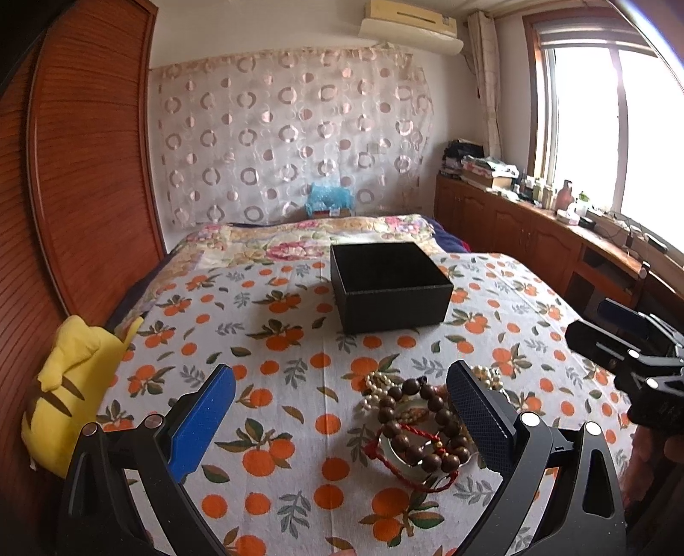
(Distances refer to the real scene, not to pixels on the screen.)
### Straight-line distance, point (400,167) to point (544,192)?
Looks like 1.170 m.

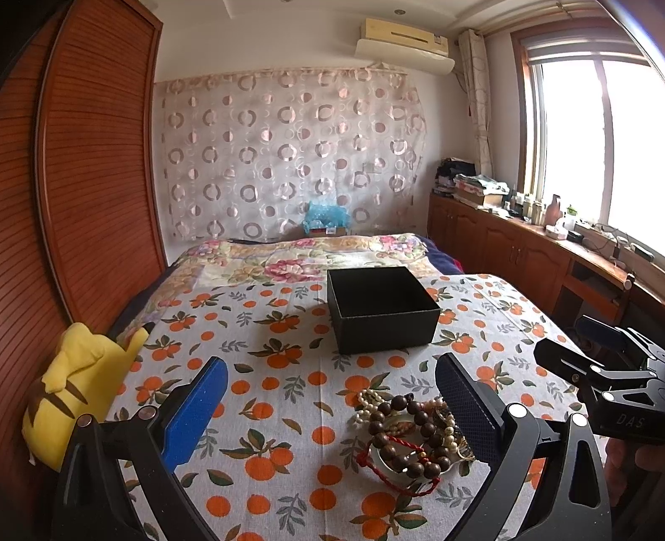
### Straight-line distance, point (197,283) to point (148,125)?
Looks like 0.843 m.

